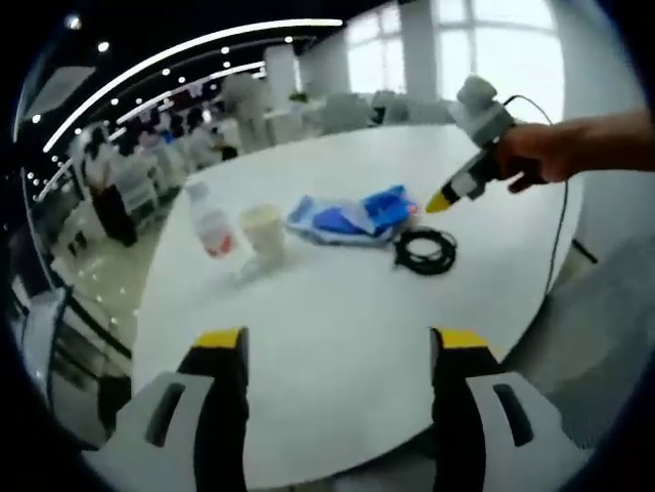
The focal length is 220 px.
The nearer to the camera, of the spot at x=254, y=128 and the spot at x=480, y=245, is the spot at x=480, y=245.
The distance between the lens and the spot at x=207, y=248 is 0.28 metres.
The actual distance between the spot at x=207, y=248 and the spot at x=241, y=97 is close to 2.63 metres.
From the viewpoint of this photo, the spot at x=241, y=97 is 2.02 metres away.
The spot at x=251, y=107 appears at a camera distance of 2.15 metres.
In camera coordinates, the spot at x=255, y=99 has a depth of 2.12 metres.
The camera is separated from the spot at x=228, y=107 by 2.09 metres.
